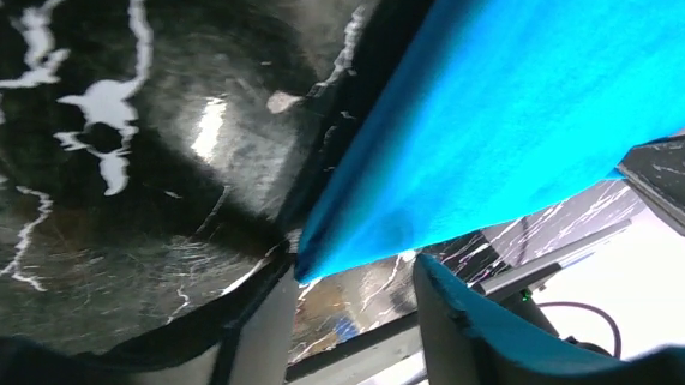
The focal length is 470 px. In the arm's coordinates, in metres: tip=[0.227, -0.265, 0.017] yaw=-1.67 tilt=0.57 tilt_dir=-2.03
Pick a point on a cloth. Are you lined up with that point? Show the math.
Cloth: at (577, 38)
Where the gripper would land: (350, 260)
Error right in the image ≈ 0.060 m
Error up in the image ≈ 0.065 m
Image right, in the arm's axes = (cos(yaw), sin(yaw)) = (cos(-1.67), sin(-1.67)) = (-0.099, -0.995)
Image up, in the arm's axes = (-sin(yaw), cos(yaw)) = (0.995, -0.099)
Move = error right × image right + error up × image up = 0.060 × (-0.099, -0.995) + 0.065 × (0.995, -0.099) = (0.059, -0.066) m
New position = tip + move = (0.227, -0.265) + (0.059, -0.066) = (0.286, -0.331) m
Length of the move = √(0.059² + (-0.066)²) = 0.089 m
Lined up (within 0.02 m)? 0.089 ≥ 0.02, so no
